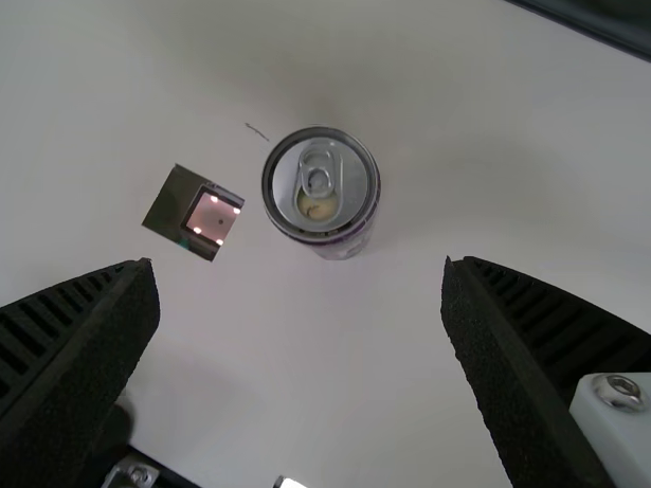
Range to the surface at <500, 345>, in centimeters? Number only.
7.9
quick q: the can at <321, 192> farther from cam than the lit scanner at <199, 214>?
no
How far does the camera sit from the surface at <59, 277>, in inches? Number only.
13.8
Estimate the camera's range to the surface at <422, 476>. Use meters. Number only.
0.318
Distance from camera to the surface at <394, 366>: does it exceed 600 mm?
no
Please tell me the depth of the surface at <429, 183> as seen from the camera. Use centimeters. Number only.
33.8
